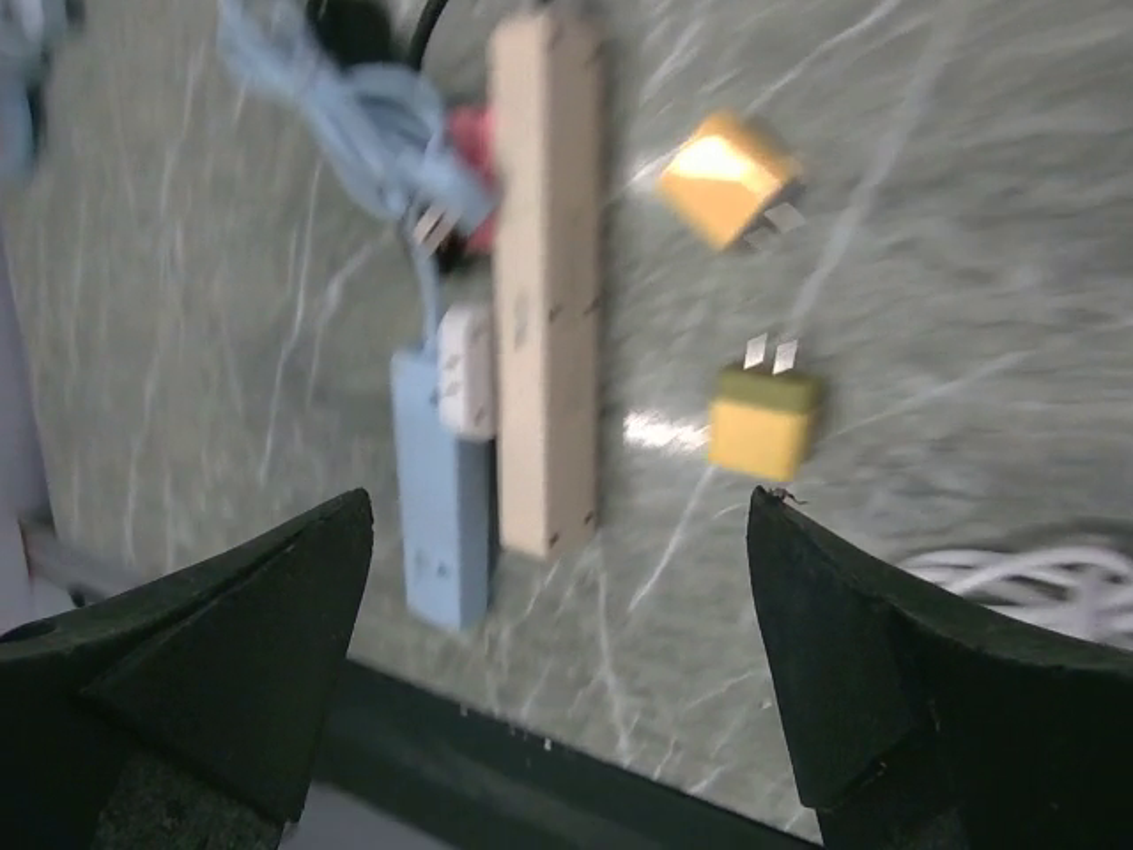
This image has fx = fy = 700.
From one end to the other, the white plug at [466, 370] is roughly 6.3 cm.
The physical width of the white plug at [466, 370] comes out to 2.5 cm.
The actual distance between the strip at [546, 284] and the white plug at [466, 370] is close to 5.4 cm.
